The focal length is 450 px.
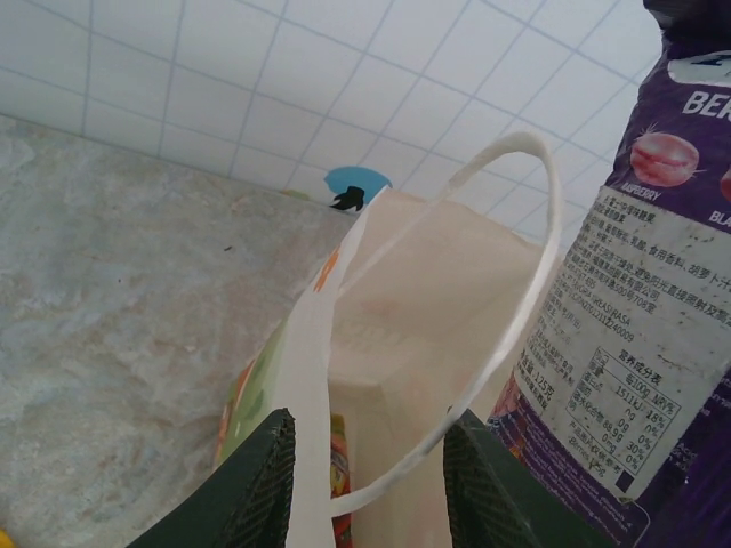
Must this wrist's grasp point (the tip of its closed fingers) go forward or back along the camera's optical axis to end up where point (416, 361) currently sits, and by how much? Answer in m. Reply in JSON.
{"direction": "forward", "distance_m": 0.256}

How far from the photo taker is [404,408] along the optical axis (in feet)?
1.18

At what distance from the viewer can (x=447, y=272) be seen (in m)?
0.27

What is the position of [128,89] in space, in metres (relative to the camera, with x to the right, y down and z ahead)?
(-0.232, -0.184, 0.437)

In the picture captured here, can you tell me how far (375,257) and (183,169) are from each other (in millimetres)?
338

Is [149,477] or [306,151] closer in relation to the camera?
[149,477]

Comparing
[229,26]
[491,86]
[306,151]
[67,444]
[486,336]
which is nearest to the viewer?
[486,336]

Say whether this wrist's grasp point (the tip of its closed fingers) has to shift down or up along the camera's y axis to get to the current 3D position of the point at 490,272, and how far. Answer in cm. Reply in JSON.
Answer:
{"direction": "up", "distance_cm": 3.5}

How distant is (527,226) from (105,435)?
1.900ft

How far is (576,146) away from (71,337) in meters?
0.56

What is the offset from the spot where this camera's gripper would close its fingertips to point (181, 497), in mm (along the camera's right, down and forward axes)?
(-139, 133, 237)

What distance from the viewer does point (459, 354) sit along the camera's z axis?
311 millimetres

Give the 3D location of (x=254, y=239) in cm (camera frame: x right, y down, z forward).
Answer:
(-11.9, -4.0, 48.5)

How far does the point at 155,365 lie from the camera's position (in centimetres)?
37.2

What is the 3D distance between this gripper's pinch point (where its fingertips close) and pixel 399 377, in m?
0.28

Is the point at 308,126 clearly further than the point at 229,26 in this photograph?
Yes

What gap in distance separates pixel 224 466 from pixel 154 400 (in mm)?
333

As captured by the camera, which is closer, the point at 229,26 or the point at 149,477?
the point at 149,477

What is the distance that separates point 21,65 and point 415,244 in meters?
0.42

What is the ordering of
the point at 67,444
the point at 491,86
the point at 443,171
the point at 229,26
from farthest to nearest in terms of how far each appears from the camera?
the point at 443,171
the point at 491,86
the point at 229,26
the point at 67,444

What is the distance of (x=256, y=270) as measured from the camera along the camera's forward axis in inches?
18.37

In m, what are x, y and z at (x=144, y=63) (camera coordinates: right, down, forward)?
(-0.206, -0.200, 0.416)

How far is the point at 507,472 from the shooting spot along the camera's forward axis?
2.59 inches

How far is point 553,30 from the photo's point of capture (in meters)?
0.41

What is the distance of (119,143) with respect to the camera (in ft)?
1.60

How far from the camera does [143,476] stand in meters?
0.33

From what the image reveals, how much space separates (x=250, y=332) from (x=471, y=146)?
1.080ft
